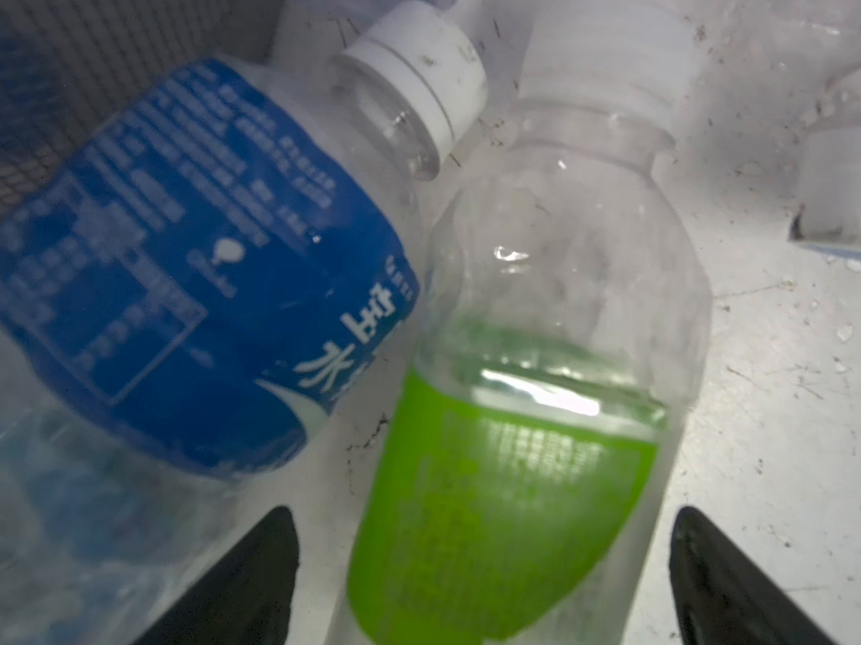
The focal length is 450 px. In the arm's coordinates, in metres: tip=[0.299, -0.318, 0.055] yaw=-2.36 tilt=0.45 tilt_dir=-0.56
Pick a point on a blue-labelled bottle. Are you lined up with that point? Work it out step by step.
Blue-labelled bottle: at (190, 272)
Spot straight below the gripper: (484, 538)
Error right in the picture ≈ -0.038 m
Error up in the picture ≈ 0.053 m
Picture right, in the arm's axes = (cos(yaw), sin(yaw)) = (cos(-2.36), sin(-2.36)) = (-0.710, -0.704)
Picture up, in the arm's axes = (-sin(yaw), cos(yaw)) = (0.704, -0.710)
Move = error right * picture right + error up * picture up = -0.038 * (-0.710, -0.704) + 0.053 * (0.704, -0.710) = (0.064, -0.011) m
Goal = tip + move = (0.299, -0.318) + (0.064, -0.011) = (0.363, -0.329) m
Distance to move = sqrt(0.064^2 + (-0.011)^2) = 0.065 m
Lined up (within 0.02 m)? 0.065 >= 0.02, so no
